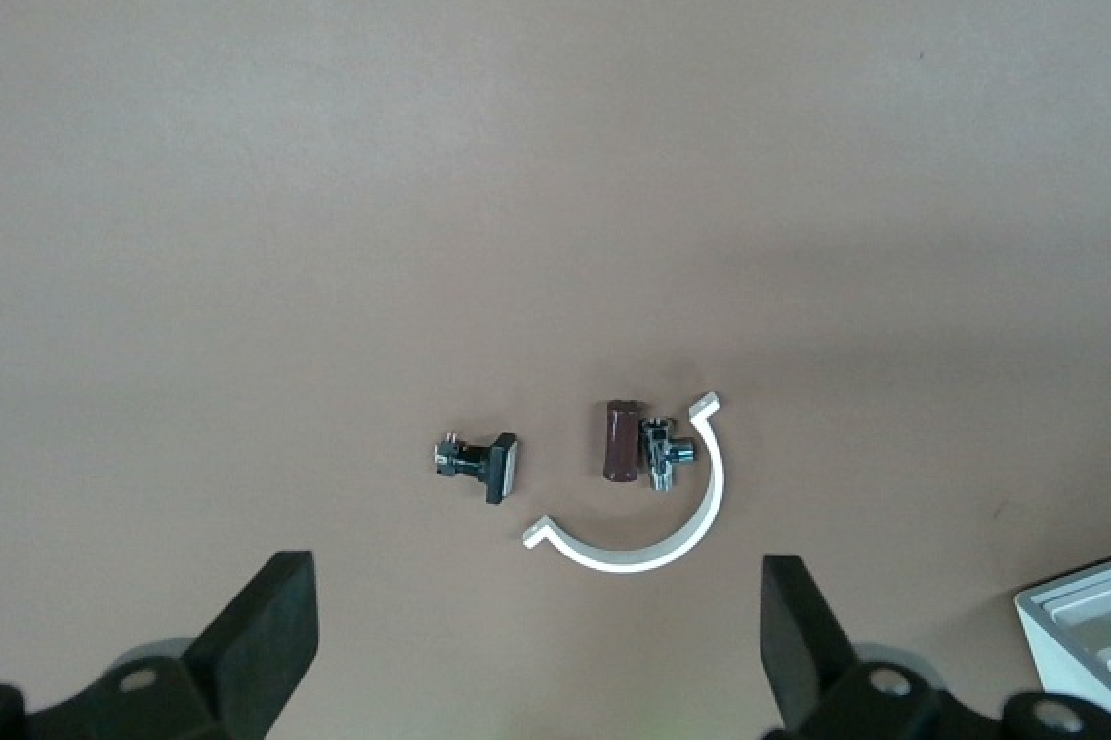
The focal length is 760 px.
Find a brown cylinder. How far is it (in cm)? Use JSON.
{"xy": [621, 411], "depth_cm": 59.8}
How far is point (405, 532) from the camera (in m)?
0.643
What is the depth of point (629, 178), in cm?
58.7
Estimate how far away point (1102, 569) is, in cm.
64.3
